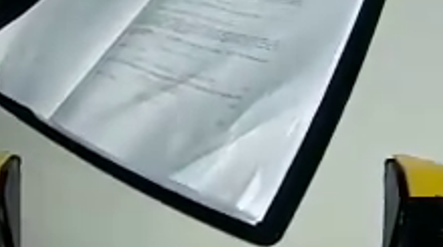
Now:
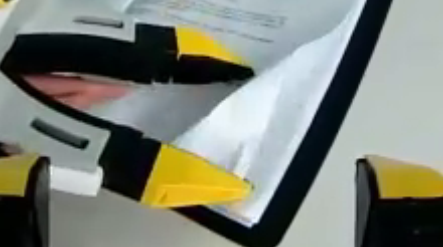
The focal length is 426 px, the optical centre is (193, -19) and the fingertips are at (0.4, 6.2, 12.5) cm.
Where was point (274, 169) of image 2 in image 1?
[274, 174]
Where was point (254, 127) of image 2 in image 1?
[252, 139]
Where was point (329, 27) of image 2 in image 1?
[319, 52]
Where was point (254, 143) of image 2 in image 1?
[253, 153]
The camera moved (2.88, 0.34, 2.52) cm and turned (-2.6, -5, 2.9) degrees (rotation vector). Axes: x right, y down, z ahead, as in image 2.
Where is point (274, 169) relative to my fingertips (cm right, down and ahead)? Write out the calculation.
Match in image 1: (274, 174)
Lens distortion: large, but it has little effect on this depth
With the camera's turn undone = (274, 174) rotated by (2.6, 5, -2.9) degrees = (321, 150)
Shift in x = 321 - 274 = 47 px
Pixels from centre = 321 - 193 = 128 px
Depth = (focal length · move right - pixels from centre · move ahead) / shift = (426 · 2.88 - 128 · 2.52) / 47 = (1226.88 - 322.56) / 47 = 904.32 / 47 = 19.2 cm
Right of the camera ≈ 4.0 cm
Down from the camera ≈ 9.3 cm
From the fingertips = (right, down, depth) - fingertips = (4.0, 9.3, 19.2) - (0.4, 6.2, 12.5) = (3.6, 3.1, 6.7) cm
Between the fingers? no
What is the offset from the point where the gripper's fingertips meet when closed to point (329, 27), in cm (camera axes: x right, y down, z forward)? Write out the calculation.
Match in image 1: (319, 52)
Lens distortion: small
With the camera's turn undone = (319, 52) rotated by (2.6, 5, -2.9) degrees = (363, 27)
Shift in x = 363 - 329 = 34 px
Pixels from centre = 363 - 193 = 170 px
Depth = (focal length · move right - pixels from centre · move ahead) / shift = (426 · 2.88 - 170 · 2.52) / 34 = (1226.88 - 428.4) / 34 = 798.48 / 34 = 23.5 cm
Right of the camera ≈ 7.8 cm
Down from the camera ≈ 2.6 cm
From the fingertips = (right, down, depth) - fingertips = (7.8, 2.6, 23.5) - (0.4, 6.2, 12.5) = (7.4, -3.6, 11.0) cm
Between the fingers? no
